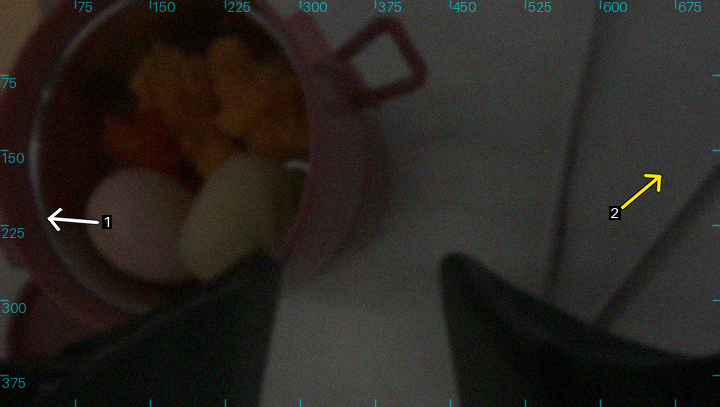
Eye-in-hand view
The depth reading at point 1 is 8.0 inches.
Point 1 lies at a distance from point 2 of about 13.0 inches.
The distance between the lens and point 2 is 10.9 inches.
